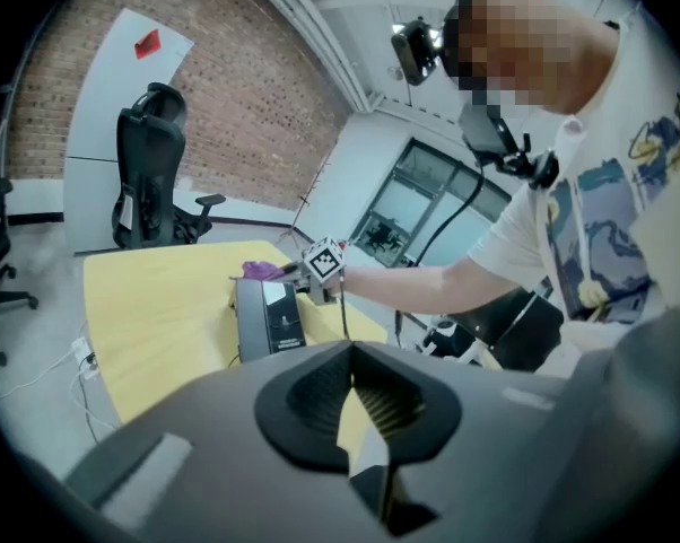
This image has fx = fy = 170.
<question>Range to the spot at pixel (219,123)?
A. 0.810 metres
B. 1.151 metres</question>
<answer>B</answer>
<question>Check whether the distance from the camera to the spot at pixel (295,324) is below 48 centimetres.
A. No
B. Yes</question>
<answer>B</answer>
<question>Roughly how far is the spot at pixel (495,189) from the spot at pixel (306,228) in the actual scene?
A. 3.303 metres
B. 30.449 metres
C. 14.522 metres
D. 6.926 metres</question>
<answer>A</answer>
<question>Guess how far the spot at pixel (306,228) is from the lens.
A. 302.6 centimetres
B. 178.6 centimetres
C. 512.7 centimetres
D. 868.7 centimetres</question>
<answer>A</answer>
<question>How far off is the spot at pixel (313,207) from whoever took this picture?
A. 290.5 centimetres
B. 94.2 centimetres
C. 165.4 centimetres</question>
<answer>A</answer>
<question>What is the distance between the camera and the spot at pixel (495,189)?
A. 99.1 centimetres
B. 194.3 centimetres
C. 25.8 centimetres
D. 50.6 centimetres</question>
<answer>B</answer>
